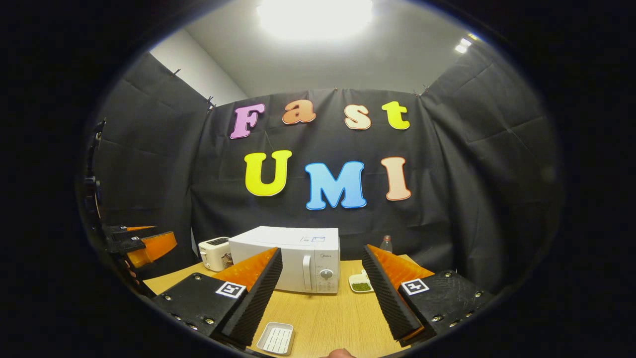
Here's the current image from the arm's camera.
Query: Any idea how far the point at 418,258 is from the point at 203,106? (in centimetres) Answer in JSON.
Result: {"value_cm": 215.3}
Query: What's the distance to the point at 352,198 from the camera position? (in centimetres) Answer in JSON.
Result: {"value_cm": 89.0}
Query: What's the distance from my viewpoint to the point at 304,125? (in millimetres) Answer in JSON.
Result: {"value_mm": 1001}
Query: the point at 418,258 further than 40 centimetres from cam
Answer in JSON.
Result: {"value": true}
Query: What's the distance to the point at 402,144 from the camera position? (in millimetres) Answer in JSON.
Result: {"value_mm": 930}
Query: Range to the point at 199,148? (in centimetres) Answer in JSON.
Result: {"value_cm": 101.3}
